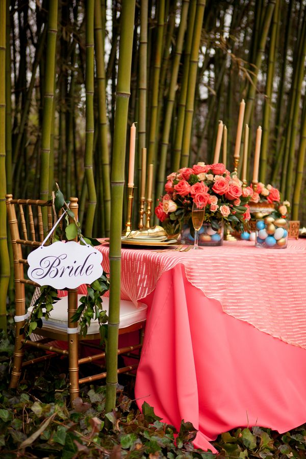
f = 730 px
Compute the norm of the vector from the square glass vase at (203, 235) to the gold candlestick holder at (129, 211). Give it in cm.

40

Could you tell me the width of the tall candle at (132, 155)? Give it in cm.

2

Decide: the square glass vase at (203, 235) or the tall candle at (132, 155), larger in actual size.

tall candle

Report the depth value at the champagne flute. Give it in cm.

311

How long is it, the gold candlestick holder at (129, 211)? Give it in cm.

23

how long the champagne flute in real life
Give it in cm.

20

